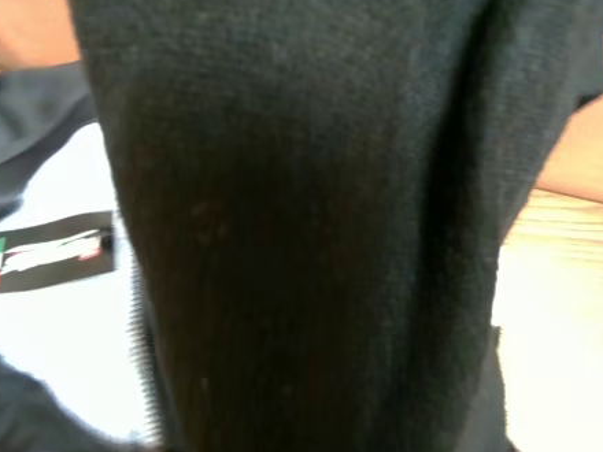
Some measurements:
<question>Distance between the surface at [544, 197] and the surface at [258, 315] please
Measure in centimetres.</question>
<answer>32.8 centimetres</answer>
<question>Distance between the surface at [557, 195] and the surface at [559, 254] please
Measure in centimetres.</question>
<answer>5.0 centimetres</answer>
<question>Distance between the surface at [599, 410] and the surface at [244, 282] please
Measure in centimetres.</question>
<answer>29.3 centimetres</answer>
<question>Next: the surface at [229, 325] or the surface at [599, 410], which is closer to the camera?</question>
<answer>The surface at [229, 325]</answer>
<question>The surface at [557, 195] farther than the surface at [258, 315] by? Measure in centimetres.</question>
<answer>26.6 centimetres</answer>
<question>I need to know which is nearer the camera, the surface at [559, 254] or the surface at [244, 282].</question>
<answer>The surface at [244, 282]</answer>
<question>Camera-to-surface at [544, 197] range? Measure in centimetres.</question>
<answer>33.4 centimetres</answer>
